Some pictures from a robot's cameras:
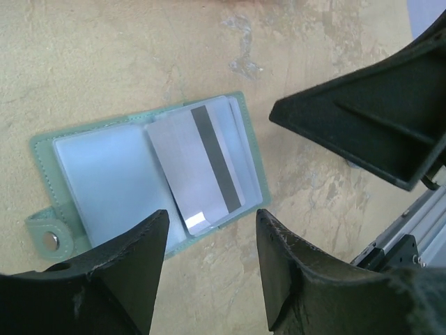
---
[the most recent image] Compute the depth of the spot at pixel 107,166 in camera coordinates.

166 mm

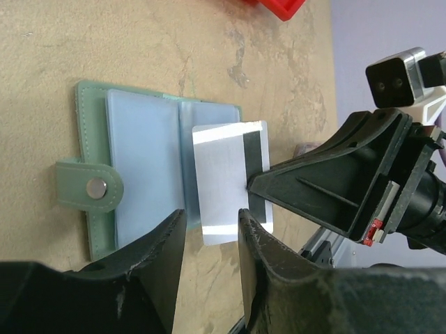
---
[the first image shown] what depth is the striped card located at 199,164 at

203 mm

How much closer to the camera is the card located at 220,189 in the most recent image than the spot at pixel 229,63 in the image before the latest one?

37 mm

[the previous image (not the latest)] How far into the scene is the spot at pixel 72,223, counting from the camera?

158 mm

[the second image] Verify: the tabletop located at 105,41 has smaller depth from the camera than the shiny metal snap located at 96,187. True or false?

False

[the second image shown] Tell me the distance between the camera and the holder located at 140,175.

167 mm

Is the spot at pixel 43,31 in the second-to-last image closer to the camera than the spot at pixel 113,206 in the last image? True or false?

False

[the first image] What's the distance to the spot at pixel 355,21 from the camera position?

338 mm

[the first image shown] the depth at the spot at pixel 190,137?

199 mm

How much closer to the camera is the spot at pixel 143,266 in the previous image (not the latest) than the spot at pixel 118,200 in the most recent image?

22 mm

